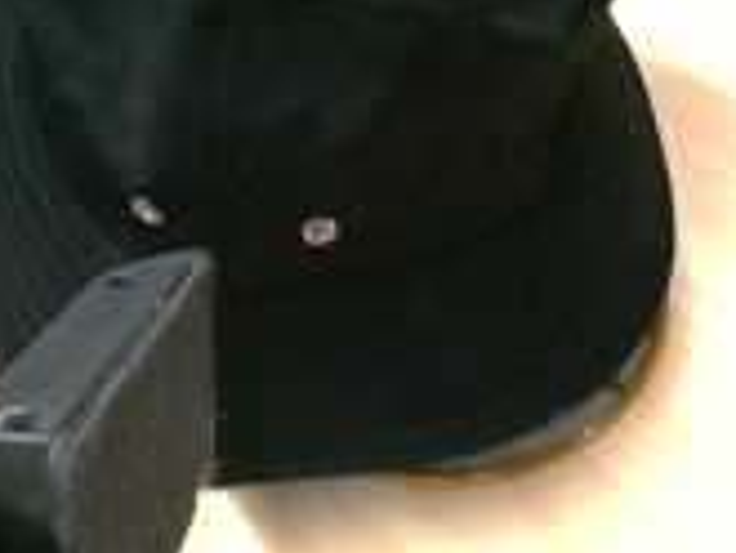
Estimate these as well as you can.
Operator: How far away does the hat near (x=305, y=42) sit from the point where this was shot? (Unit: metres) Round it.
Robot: 0.20 metres
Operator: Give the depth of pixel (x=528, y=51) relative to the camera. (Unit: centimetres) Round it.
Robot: 21 centimetres
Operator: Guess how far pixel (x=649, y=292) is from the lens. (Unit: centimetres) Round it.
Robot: 31 centimetres
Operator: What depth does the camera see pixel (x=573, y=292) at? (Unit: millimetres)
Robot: 287 millimetres
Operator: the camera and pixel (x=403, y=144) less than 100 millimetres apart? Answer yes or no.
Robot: no
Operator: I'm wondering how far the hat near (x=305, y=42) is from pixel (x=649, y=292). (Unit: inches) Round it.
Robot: 6 inches
